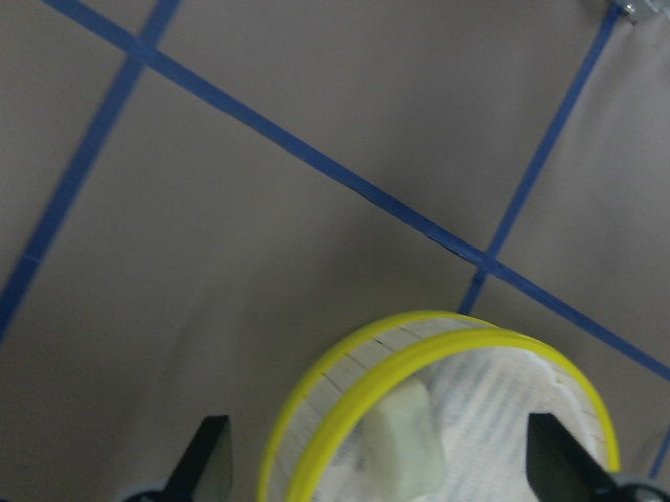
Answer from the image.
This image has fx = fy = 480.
point (405, 172) depth (from camera) (centimetres): 31
point (489, 220) z-depth (centimetres): 33
point (161, 109) vs point (224, 437) closest: point (224, 437)
real distance point (161, 109) to point (489, 220) (centimetres): 22
